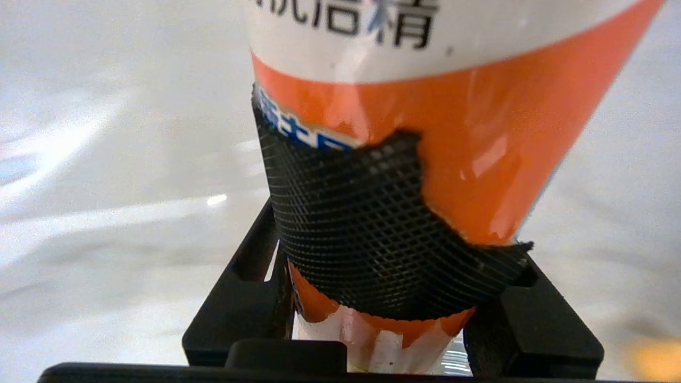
What's the distance to the spot at pixel (601,252) from the camera position? -> Roughly 19.5 inches.
What's the distance to the spot at pixel (162,323) from the camera position? -> Roughly 16.6 inches.
What's the distance to the spot at pixel (613,297) from the camera position? -> Roughly 20.9 inches.
What's the distance to the spot at pixel (615,314) from the camera position? -> Roughly 21.4 inches.
What's the distance to the spot at pixel (189,302) from the camera position? -> Roughly 16.3 inches.
What's the distance to the spot at pixel (187,279) from the camera position? -> Roughly 15.7 inches.
depth of the spot at pixel (558,243) -> Maybe 18.9 inches.
If you measured straight from the spot at pixel (558,243) to the spot at pixel (162,323) with a ruler, what would you get? -> Approximately 20.9 inches.
